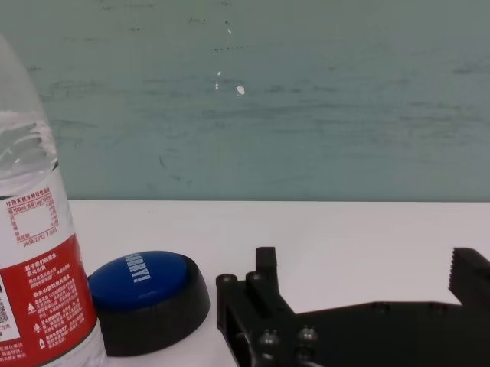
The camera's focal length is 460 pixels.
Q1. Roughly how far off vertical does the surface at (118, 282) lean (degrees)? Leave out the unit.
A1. 79

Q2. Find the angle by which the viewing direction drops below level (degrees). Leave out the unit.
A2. 18

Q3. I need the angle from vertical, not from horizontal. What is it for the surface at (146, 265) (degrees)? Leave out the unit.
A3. 79

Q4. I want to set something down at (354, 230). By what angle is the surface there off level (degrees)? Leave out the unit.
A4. 0

